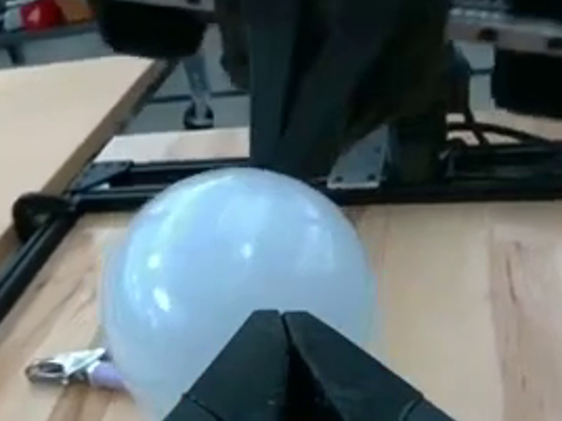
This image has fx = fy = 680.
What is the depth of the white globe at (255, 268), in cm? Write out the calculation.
Actual size ≈ 5.4 cm
Edges: (103, 323), (354, 234)
Size in pixels = sqrt((354 - 103)^2 + (323 - 234)^2) = 266 px
Distance from the camera = focal length * actual size / size in pixels = 680 * 5.4 / 266 = 13.8 cm
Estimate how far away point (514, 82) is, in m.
0.231
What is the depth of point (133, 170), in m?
0.777
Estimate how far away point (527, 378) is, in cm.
44.7
